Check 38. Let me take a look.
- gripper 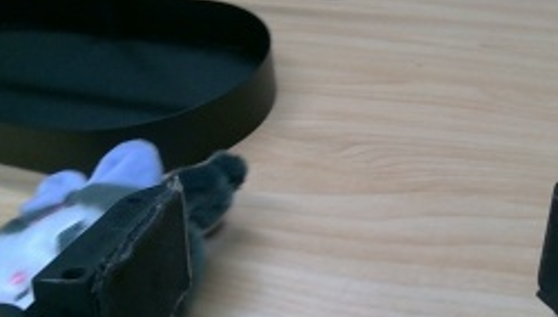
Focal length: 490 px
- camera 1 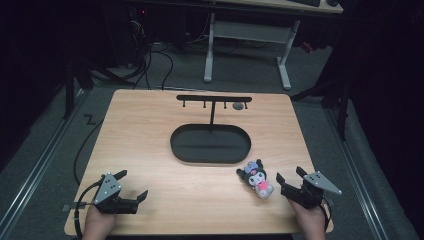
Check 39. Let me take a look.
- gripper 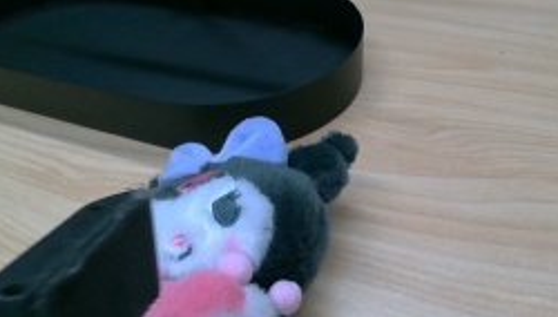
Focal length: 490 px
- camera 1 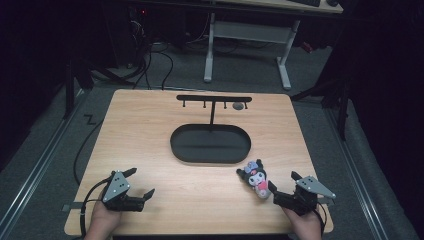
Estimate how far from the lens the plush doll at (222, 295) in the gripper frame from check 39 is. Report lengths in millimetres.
Roughly 124 mm
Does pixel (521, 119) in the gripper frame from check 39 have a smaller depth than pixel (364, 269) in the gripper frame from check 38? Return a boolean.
False
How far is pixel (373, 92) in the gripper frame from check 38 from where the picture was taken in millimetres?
Roughly 283 mm
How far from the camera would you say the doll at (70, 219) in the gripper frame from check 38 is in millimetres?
Roughly 142 mm
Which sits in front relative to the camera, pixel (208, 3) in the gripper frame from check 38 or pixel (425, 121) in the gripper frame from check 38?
Pixel (425, 121) in the gripper frame from check 38
